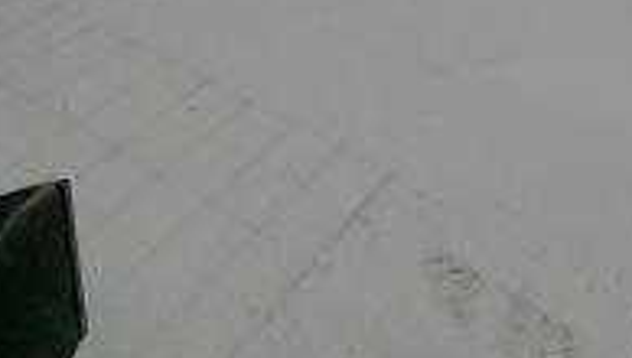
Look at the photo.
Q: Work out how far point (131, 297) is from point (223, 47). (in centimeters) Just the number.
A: 12
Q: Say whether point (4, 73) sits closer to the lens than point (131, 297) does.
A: no
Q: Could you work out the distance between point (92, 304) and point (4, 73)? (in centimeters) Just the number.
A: 11
